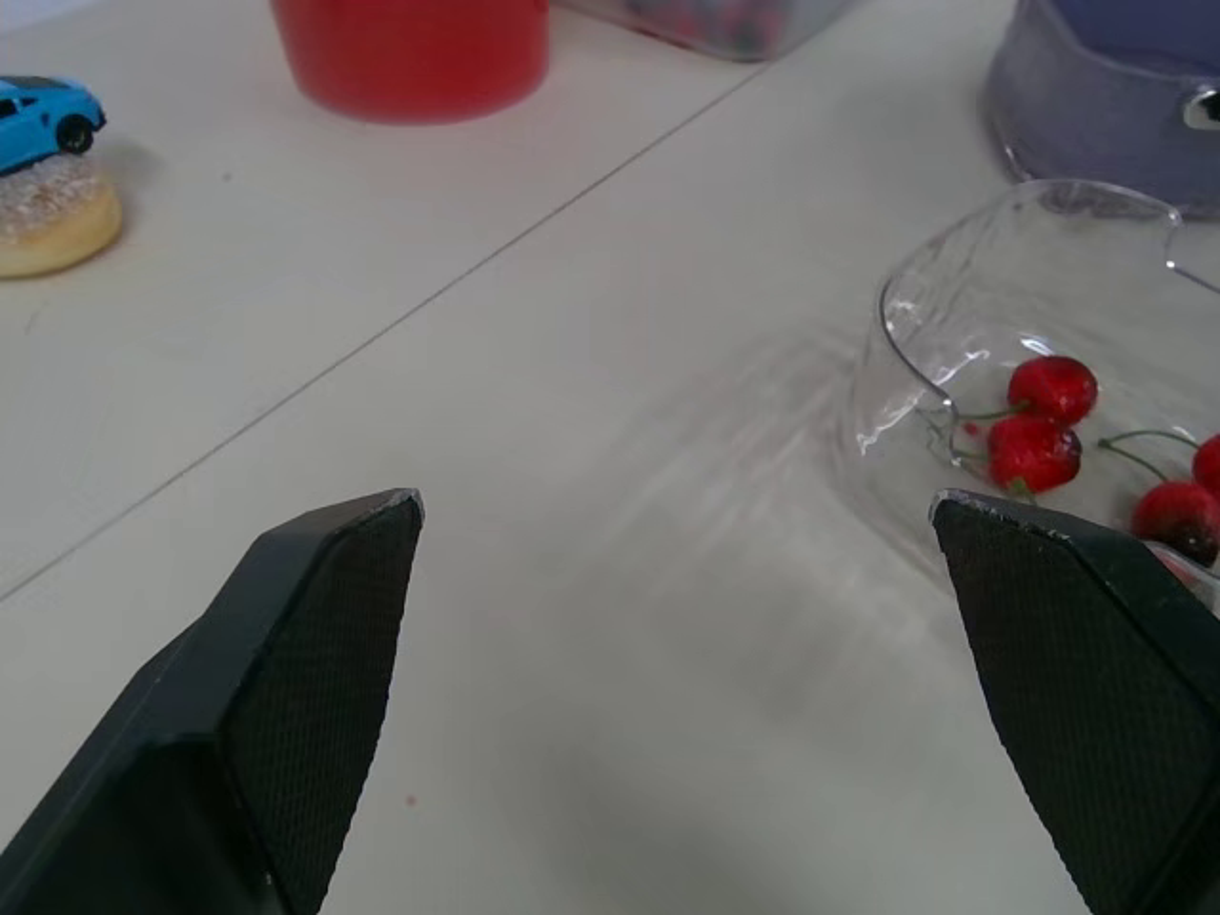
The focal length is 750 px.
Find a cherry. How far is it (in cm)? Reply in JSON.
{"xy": [1032, 448], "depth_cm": 27.0}
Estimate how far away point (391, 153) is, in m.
0.41
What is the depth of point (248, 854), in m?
0.06
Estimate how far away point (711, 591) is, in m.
0.25
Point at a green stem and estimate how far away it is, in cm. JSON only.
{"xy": [1108, 443], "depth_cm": 29.3}
